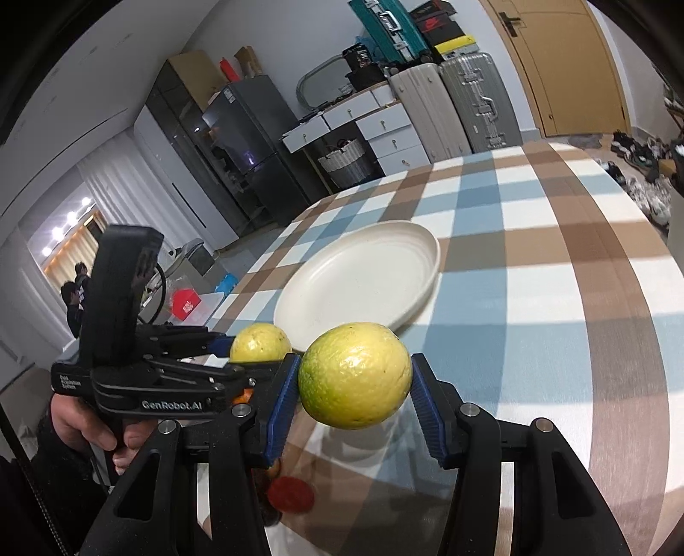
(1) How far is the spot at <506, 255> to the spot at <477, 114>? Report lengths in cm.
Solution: Roughly 148.5 cm.
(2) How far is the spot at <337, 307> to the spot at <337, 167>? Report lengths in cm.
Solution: Roughly 177.5 cm.
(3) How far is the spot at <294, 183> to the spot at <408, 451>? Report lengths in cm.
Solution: Roughly 221.0 cm.
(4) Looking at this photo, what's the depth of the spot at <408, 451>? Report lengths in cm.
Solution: I'd say 14.7 cm.
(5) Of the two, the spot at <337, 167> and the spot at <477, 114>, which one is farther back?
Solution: That would be the spot at <337, 167>.
